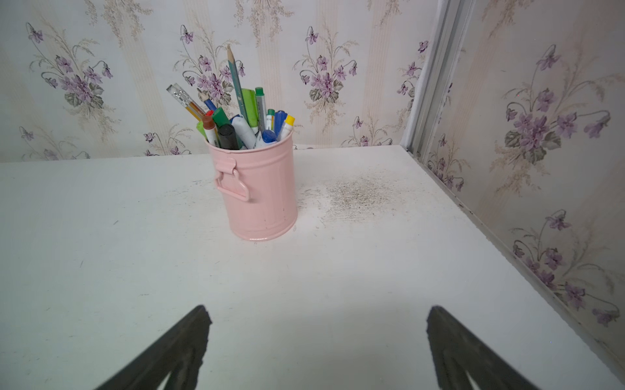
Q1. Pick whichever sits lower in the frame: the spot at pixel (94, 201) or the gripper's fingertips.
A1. the gripper's fingertips

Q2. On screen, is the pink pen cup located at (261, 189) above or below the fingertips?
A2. above

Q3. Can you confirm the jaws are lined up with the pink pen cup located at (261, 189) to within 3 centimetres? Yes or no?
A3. no

